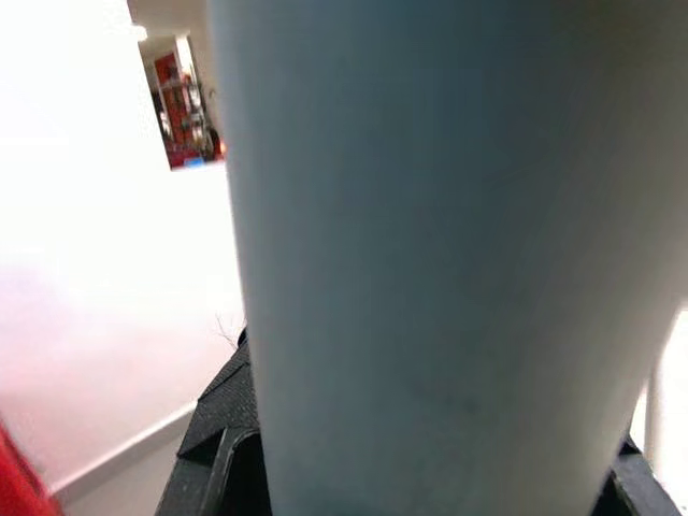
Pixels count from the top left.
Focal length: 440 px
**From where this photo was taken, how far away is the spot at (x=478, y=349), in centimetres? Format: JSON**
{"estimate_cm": 4.8}

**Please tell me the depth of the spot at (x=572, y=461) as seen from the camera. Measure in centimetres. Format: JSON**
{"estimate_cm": 5.7}

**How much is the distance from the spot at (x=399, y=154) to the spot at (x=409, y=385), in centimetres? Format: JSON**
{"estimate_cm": 2.7}

